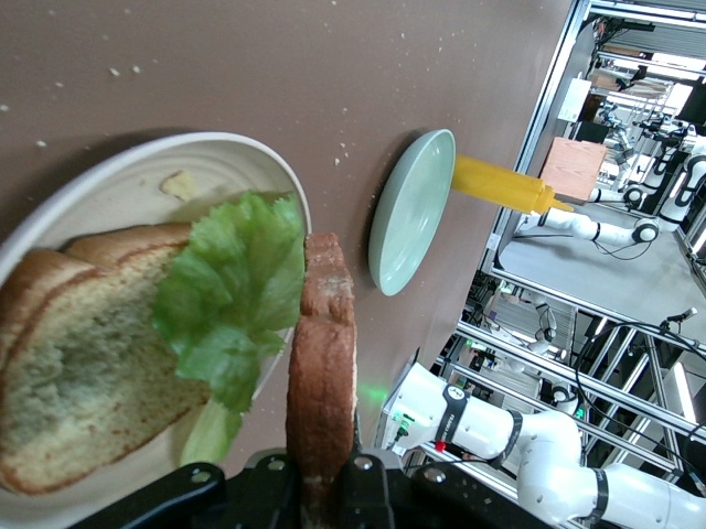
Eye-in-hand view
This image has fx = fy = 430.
Say the depth of the lettuce at pixel column 230, row 309. (Unit: cm) Answer: 20 centimeters.
Say how far the spot at pixel column 72, row 262 is from the lettuce at pixel column 230, row 309. (Unit: cm) Answer: 7 centimeters.
Camera distance of the spot at pixel column 269, row 248, in cm? Answer: 21 centimeters.
closest to cam between the spot at pixel column 231, row 77 and the spot at pixel column 72, row 262? Answer: The spot at pixel column 72, row 262.
how much further is the spot at pixel column 117, row 176 than the spot at pixel column 341, row 484 from the cam
(Unit: cm) Answer: 6 centimeters.
Find the distance between the spot at pixel column 231, row 77 and the spot at pixel column 117, row 176. (Unit: cm) Answer: 8 centimeters.
Looking at this photo, what's the depth of the spot at pixel column 122, row 351, in cm? Answer: 18 centimeters.
